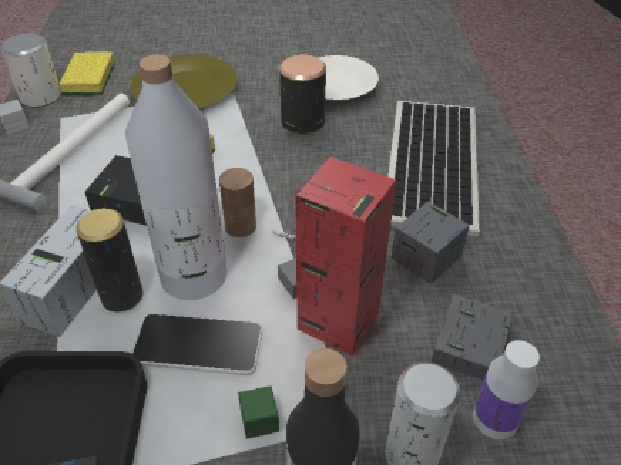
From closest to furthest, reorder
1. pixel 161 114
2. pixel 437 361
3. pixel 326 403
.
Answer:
pixel 326 403, pixel 161 114, pixel 437 361

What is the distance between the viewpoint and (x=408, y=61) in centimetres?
120.2

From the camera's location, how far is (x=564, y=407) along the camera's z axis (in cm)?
69.0

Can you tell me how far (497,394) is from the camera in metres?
0.614

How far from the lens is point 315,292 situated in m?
0.687

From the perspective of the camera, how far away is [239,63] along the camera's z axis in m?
1.199

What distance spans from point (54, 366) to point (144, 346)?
0.334 feet

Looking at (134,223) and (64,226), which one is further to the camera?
(134,223)

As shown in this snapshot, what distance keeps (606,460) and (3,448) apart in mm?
613

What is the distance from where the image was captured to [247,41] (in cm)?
125.9

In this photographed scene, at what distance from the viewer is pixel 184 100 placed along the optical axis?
62.3 cm

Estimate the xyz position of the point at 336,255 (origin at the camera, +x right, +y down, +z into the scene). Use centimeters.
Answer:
(2.6, 2.2, 62.8)

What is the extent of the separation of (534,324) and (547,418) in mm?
123

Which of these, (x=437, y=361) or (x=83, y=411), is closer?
(x=83, y=411)

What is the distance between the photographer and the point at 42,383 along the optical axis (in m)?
0.695

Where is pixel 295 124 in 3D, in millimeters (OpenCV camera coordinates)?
(-25, -177, 1018)

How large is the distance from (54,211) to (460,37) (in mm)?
851
